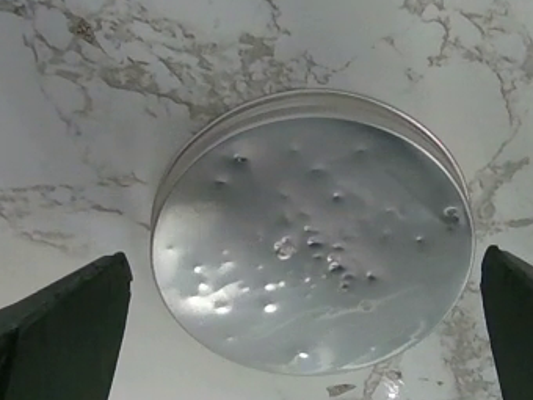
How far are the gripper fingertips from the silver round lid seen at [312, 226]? 0.6 in
